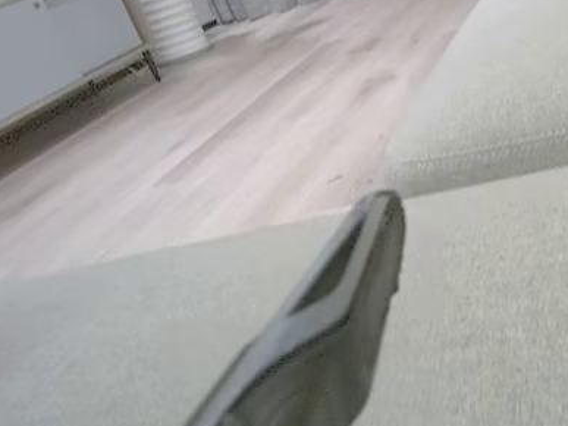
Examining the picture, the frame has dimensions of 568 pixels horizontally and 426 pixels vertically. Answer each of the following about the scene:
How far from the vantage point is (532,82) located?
25.07 inches

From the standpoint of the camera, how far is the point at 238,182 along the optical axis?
1.81 metres

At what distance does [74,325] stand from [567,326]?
1.013 ft

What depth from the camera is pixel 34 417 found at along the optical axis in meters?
0.41

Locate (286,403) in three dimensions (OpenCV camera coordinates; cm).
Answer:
(0.1, 1.9, 7.7)

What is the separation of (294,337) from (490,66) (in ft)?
2.20

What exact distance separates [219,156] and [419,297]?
1706 millimetres

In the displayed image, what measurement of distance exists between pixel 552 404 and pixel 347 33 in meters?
2.77

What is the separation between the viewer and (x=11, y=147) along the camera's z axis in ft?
10.01

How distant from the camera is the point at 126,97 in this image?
10.393 feet

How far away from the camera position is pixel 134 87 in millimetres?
3349

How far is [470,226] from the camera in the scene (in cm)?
40.0

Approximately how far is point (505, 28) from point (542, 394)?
0.63m

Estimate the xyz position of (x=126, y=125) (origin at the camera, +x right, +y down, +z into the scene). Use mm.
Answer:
(-496, -297, 2714)

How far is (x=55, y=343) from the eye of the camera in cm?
47.9

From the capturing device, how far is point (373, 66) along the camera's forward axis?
2308mm

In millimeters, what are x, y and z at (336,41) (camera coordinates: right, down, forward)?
(188, -648, 2820)
